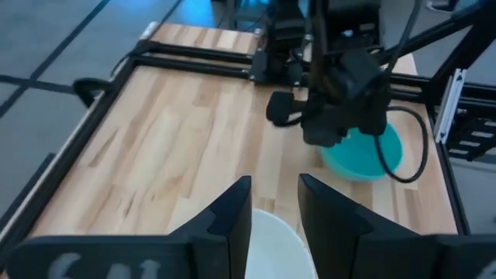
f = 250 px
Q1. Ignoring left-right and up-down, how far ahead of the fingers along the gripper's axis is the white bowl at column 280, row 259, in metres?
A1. About 0.134 metres

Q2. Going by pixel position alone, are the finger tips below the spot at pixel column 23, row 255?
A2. No

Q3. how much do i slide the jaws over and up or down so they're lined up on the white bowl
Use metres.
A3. Right: 0.025 metres / down: 0.176 metres

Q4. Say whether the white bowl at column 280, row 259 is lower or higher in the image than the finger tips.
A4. Lower

